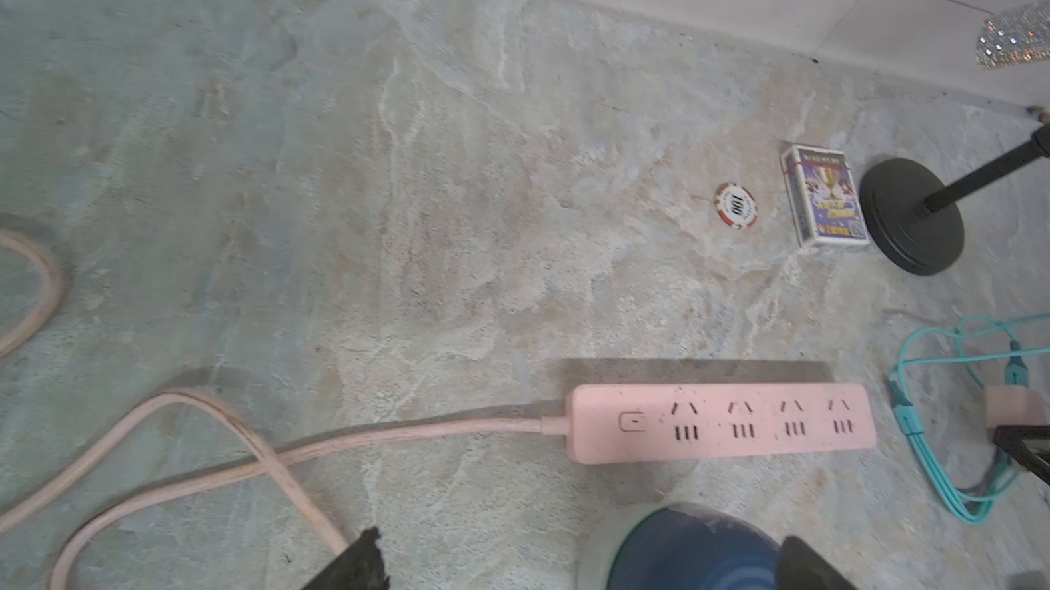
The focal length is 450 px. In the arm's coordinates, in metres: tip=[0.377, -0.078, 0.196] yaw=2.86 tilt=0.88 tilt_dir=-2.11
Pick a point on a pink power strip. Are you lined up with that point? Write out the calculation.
Pink power strip: pixel (628, 421)
Where the gripper would land if lowered vertically: (488, 511)
Gap right in the image ≈ 0.074 m
Gap up in the image ≈ 0.045 m
Image right, in the arm's axes = (cos(yaw), sin(yaw)) = (cos(2.86), sin(2.86)) = (-0.961, 0.278)
Image up, in the arm's axes = (-sin(yaw), cos(yaw)) = (-0.278, -0.961)
Move = gap right · image right + gap up · image up = 0.074 · (-0.961, 0.278) + 0.045 · (-0.278, -0.961) = (-0.084, -0.023) m
Goal = tip + move = (0.377, -0.078) + (-0.084, -0.023) = (0.293, -0.101) m
Distance to move = √((-0.084)² + (-0.023)²) = 0.087 m
Lined up (within 0.02 m)? 0.087 ≥ 0.02, so no
